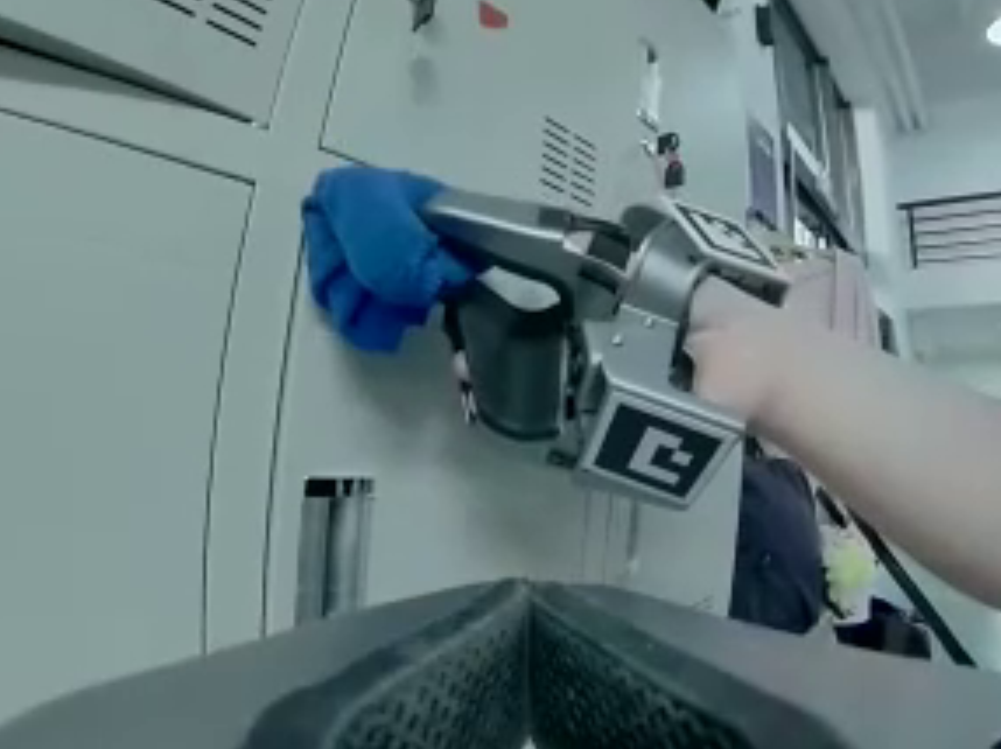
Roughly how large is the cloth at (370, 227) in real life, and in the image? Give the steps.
True size ≈ 8.7 cm
Endpoints: (342, 166), (414, 325)
Size in the image = √((414 − 342)² + (325 − 166)²) = 175 px
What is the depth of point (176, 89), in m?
0.220
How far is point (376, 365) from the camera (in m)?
0.299
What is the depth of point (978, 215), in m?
4.276
